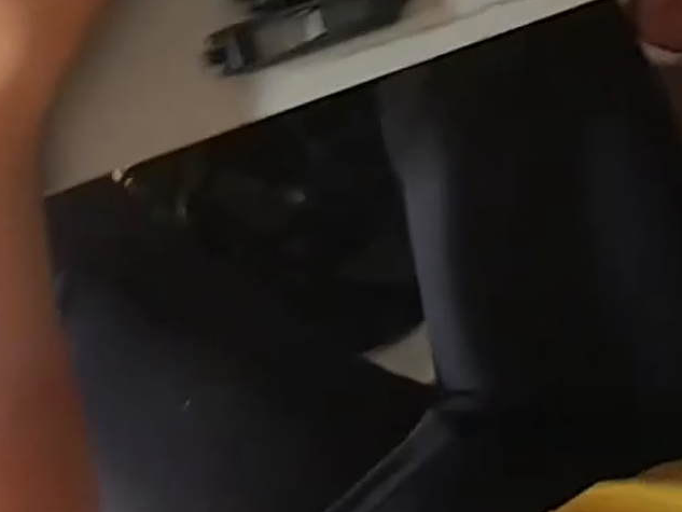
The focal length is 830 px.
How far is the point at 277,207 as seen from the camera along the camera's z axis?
614 mm

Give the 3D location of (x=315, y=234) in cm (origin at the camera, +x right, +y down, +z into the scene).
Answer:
(-1.9, -1.6, 61.0)

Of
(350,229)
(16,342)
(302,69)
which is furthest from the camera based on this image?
(350,229)

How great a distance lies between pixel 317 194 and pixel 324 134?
0.04 m

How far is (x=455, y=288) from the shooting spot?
48.6 cm

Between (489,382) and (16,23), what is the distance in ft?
1.11

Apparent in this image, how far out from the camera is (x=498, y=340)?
486 millimetres

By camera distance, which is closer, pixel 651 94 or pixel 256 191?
pixel 651 94

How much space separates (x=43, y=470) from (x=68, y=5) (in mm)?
155

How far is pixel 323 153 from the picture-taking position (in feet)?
2.01

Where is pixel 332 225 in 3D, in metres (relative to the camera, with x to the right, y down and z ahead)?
(-0.006, -0.022, 0.611)

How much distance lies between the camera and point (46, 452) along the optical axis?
0.938 ft

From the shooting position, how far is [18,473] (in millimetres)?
277

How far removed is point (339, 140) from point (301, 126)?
3.2 cm

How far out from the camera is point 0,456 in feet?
0.90

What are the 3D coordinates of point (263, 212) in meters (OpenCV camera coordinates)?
(-0.058, -0.032, 0.613)

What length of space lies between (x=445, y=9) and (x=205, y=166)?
1.146ft

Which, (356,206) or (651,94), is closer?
(651,94)

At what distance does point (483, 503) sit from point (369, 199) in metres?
0.23

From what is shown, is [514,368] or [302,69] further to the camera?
[514,368]

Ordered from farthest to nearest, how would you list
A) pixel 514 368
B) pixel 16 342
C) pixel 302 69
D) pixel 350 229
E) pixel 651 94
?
pixel 350 229
pixel 514 368
pixel 651 94
pixel 302 69
pixel 16 342

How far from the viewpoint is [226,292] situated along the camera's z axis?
19.73 inches

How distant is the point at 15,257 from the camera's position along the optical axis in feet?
0.90
